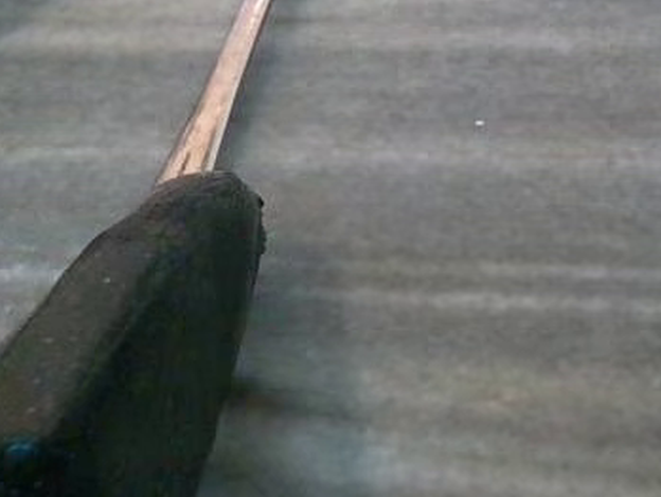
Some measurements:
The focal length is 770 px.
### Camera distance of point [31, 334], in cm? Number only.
6.9

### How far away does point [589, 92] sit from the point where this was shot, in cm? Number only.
12.2

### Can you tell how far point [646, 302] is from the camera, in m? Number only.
0.099

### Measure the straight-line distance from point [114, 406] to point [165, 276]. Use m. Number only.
0.013

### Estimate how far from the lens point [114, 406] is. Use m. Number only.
0.066

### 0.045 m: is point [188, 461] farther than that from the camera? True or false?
True.

